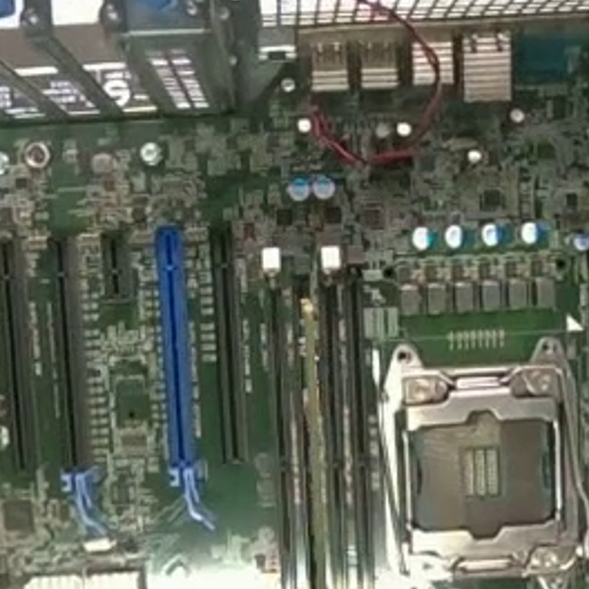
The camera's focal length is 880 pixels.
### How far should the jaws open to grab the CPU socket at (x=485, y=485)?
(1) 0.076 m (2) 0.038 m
(1) 0.076 m

